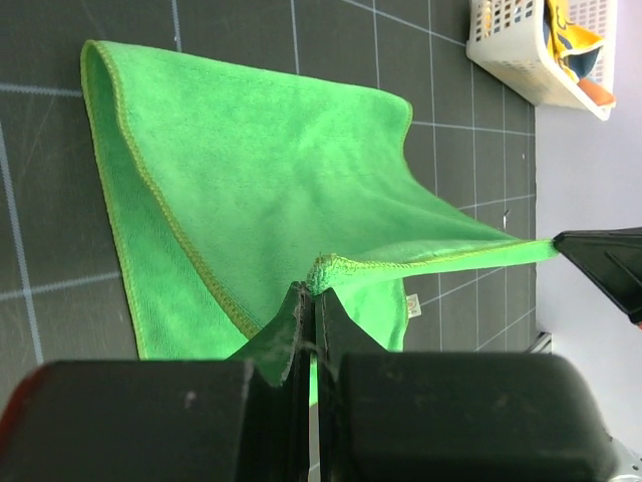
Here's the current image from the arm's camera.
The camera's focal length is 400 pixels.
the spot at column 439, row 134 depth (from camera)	49 cm
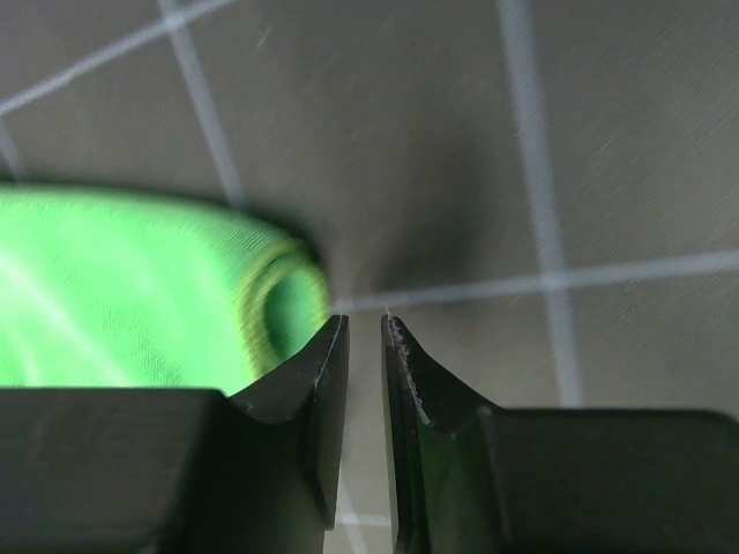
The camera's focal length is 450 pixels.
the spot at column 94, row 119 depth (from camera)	18 cm
